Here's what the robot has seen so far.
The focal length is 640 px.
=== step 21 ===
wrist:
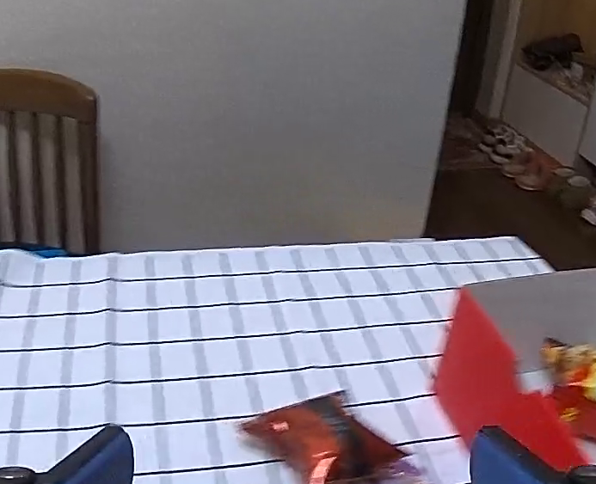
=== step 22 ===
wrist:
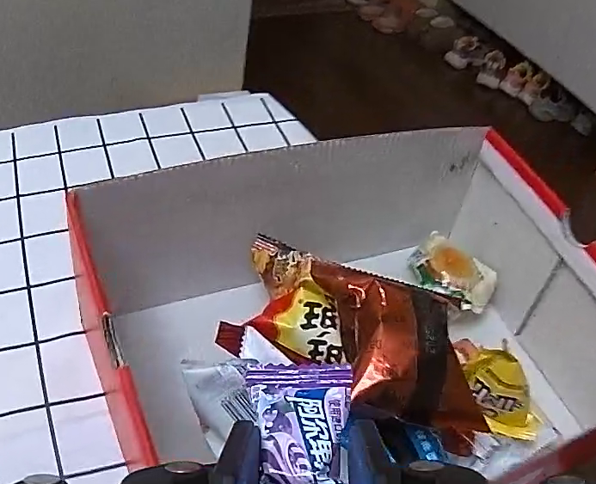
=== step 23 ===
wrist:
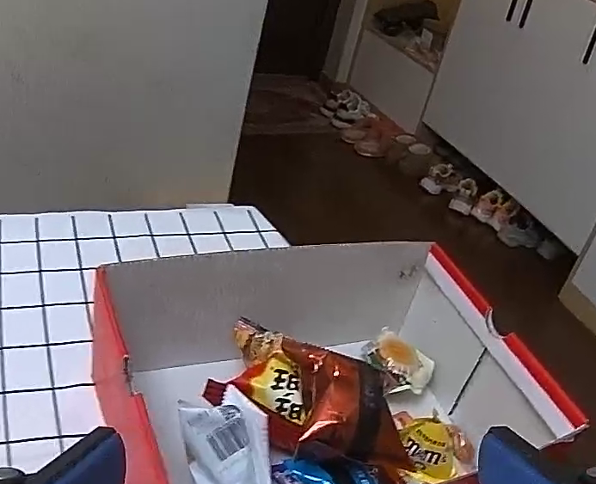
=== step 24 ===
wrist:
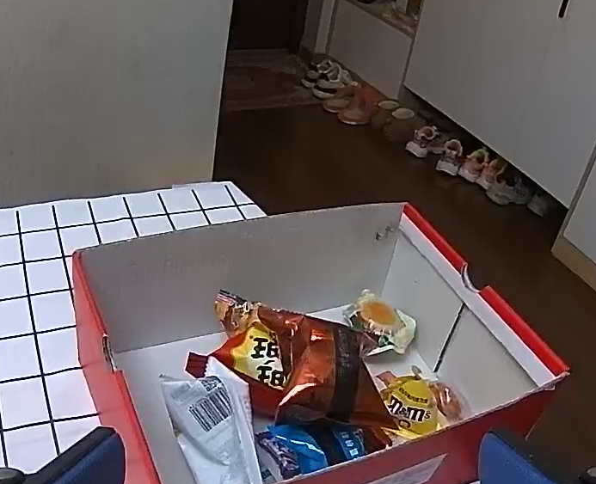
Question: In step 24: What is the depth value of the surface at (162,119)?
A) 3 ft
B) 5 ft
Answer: B) 5 ft

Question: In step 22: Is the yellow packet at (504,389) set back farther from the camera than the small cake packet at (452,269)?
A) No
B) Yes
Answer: A) No

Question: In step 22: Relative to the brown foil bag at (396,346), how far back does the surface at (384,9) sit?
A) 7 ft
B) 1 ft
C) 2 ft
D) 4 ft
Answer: A) 7 ft

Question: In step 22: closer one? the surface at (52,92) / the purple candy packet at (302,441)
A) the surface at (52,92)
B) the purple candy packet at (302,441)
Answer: B) the purple candy packet at (302,441)

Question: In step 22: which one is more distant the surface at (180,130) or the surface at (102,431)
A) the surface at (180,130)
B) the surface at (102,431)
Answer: A) the surface at (180,130)

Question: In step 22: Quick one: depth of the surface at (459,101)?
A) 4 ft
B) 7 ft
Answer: B) 7 ft

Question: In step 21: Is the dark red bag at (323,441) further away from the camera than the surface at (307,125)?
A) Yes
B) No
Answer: B) No

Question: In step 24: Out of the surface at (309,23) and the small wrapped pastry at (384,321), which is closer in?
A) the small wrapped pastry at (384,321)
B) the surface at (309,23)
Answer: A) the small wrapped pastry at (384,321)

